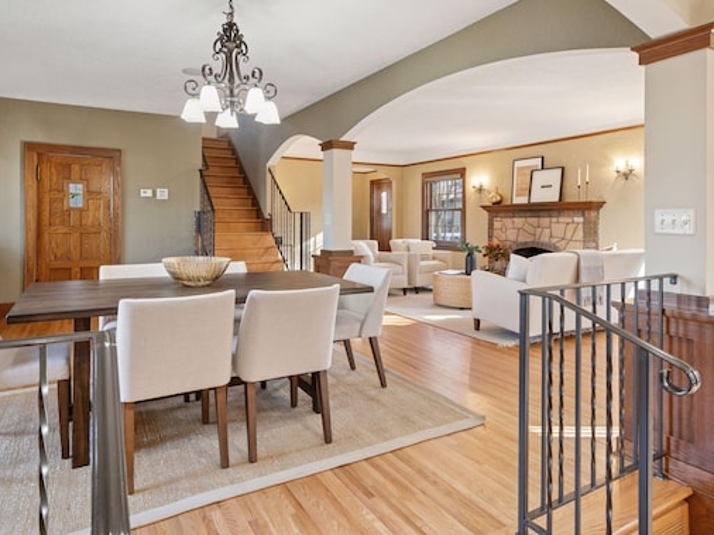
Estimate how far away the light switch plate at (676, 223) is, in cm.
221.1
